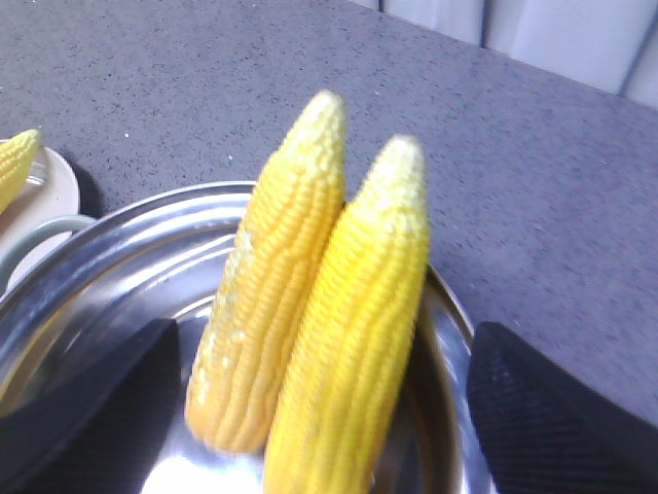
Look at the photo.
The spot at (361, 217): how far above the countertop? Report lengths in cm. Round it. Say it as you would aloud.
nineteen centimetres
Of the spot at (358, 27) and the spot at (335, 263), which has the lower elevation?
the spot at (358, 27)
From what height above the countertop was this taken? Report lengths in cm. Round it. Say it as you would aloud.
thirty-five centimetres
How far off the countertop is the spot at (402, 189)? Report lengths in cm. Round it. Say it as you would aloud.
nineteen centimetres
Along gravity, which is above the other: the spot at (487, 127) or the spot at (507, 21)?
the spot at (507, 21)
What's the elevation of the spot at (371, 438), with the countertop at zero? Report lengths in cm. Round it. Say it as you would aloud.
fifteen centimetres
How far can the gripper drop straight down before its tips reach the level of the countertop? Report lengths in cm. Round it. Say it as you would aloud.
twenty-three centimetres
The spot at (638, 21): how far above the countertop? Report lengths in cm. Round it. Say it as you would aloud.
nine centimetres
